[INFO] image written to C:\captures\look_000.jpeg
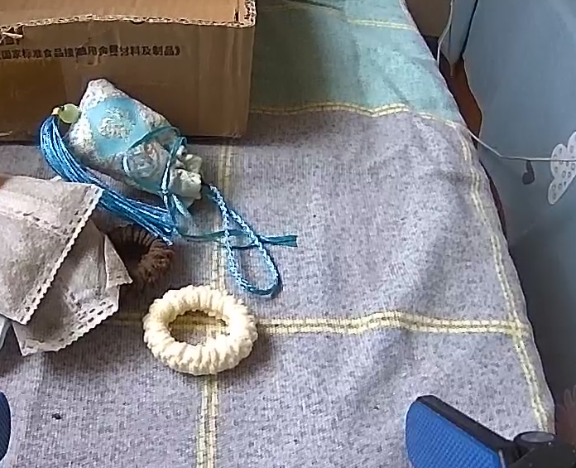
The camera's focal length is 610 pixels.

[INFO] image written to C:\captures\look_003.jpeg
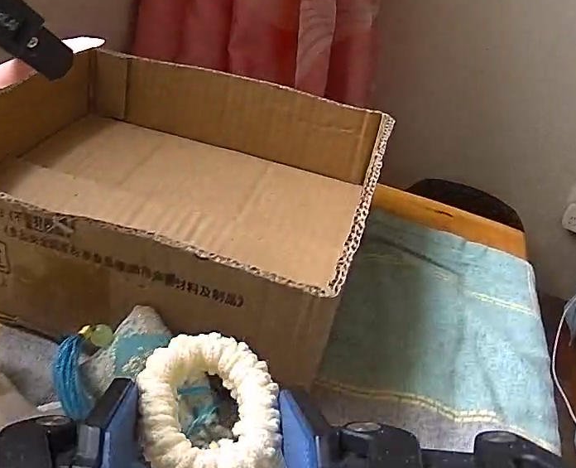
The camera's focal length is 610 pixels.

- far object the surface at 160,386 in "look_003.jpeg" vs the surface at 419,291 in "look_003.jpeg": the surface at 419,291 in "look_003.jpeg"
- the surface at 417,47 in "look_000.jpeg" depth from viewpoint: 44.9 cm
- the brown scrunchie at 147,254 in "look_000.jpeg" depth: 26.8 cm
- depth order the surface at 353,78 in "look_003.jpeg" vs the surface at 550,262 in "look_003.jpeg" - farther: the surface at 550,262 in "look_003.jpeg"
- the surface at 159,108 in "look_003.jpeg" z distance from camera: 48.7 cm
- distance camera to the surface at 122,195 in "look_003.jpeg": 38.5 cm
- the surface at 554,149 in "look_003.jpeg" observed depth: 120.7 cm
